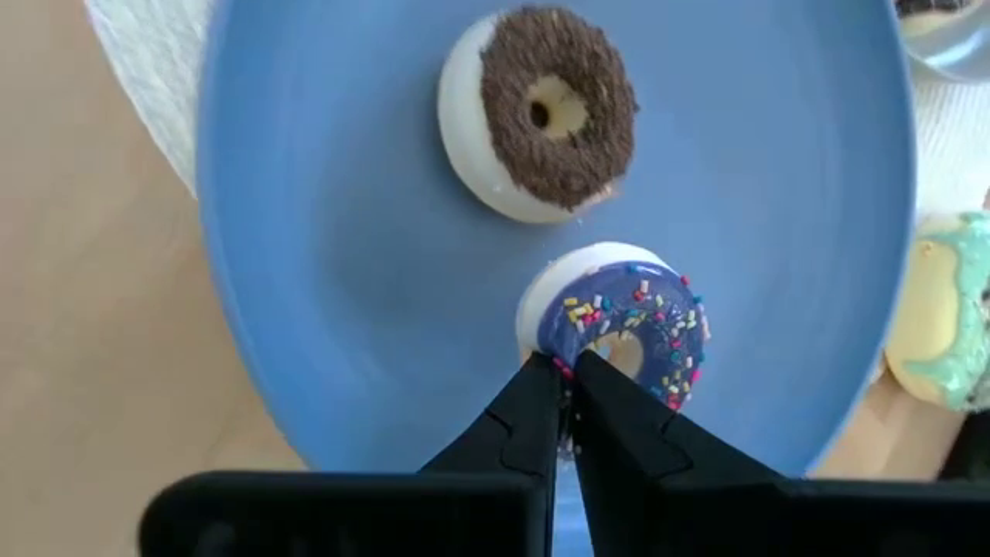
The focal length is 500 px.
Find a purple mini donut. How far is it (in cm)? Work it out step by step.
Pixel: (622, 324)
Edges: (527, 287), (704, 343)
Size in pixels = √((704 − 527)² + (343 − 287)²) = 186 px
True size ≈ 4.3 cm
Depth = focal length × true size / size in pixels = 500 × 4.3 / 186 = 11.6 cm
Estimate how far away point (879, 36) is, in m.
0.150
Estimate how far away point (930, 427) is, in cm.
23.9
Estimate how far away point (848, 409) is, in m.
0.153
